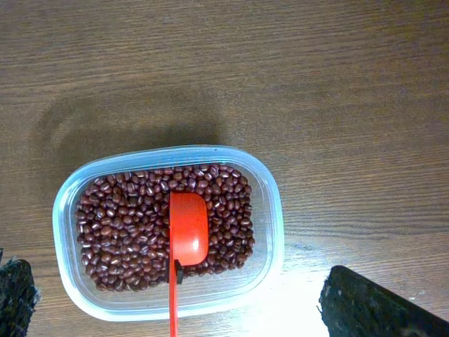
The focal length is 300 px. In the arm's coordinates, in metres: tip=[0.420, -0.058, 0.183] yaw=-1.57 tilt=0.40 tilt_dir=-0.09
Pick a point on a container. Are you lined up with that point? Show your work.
Container: pixel (166, 300)
Where the gripper would land: (176, 211)
Offset right in the image: about -0.007 m
Offset up in the image: about -0.068 m
Image right, in the arm's axes = (cos(yaw), sin(yaw)) = (cos(-1.57), sin(-1.57)) = (0.001, -1.000)
Image up, in the arm's axes = (-sin(yaw), cos(yaw)) = (1.000, 0.001)
Move = offset right * image right + offset up * image up = -0.007 * (0.001, -1.000) + (-0.068) * (1.000, 0.001) = (-0.068, 0.007) m
New position = tip + move = (0.420, -0.058) + (-0.068, 0.007) = (0.352, -0.051) m
Length of the move = sqrt((-0.068)^2 + 0.007^2) = 0.068 m
Lined up (within 0.02 m)? 0.068 >= 0.02, so no
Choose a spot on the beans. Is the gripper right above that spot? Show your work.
Beans: pixel (123, 229)
Where the gripper would land: (176, 211)
Offset right in the image: about -0.039 m
Offset up in the image: about -0.015 m
Image right, in the arm's axes = (cos(yaw), sin(yaw)) = (cos(-1.57), sin(-1.57)) = (0.001, -1.000)
Image up, in the arm's axes = (-sin(yaw), cos(yaw)) = (1.000, 0.001)
Move = offset right * image right + offset up * image up = -0.039 * (0.001, -1.000) + (-0.015) * (1.000, 0.001) = (-0.015, 0.039) m
New position = tip + move = (0.420, -0.058) + (-0.015, 0.039) = (0.405, -0.019) m
Length of the move = sqrt((-0.015)^2 + 0.039^2) = 0.042 m
Lined up (within 0.02 m)? 0.042 >= 0.02, so no
